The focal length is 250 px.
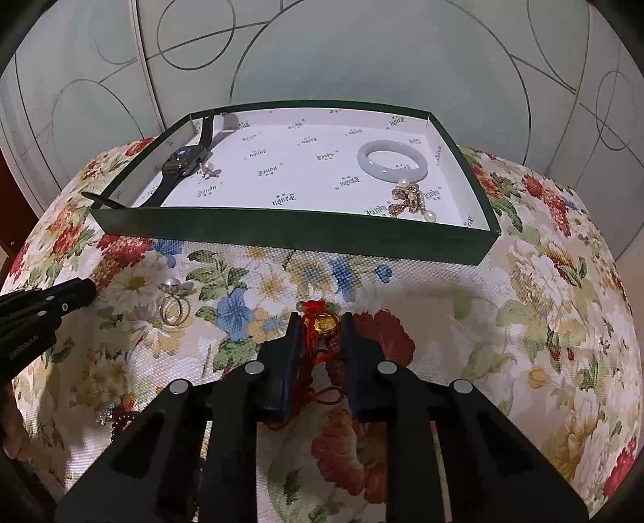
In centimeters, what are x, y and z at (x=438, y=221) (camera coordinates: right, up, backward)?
(9.1, 3.0, -17.6)

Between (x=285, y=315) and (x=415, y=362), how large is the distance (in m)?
0.07

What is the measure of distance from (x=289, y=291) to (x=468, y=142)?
1.156 ft

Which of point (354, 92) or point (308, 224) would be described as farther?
point (354, 92)

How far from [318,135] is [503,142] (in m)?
0.29

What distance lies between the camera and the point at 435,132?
0.767ft

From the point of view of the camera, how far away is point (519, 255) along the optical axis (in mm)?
158

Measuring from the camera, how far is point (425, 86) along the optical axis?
0.26m

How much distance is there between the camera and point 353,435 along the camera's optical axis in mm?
94

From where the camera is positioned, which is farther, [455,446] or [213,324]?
[213,324]

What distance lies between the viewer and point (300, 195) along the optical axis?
7.63 inches

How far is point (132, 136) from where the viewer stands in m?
0.36

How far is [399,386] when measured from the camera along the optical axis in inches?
2.72

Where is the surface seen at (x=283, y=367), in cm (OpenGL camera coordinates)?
(-1.3, -3.8, -8.1)

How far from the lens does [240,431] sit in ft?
0.17

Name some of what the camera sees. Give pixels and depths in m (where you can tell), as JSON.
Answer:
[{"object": "pearl chain", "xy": [411, 201]}, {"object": "jade bangle", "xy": [393, 164]}, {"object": "red-corded gold charm", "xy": [324, 322], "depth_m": 0.126}, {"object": "green box", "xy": [290, 229], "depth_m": 0.145}]

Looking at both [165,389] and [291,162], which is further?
[291,162]

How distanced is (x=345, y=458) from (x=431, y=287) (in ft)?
0.36
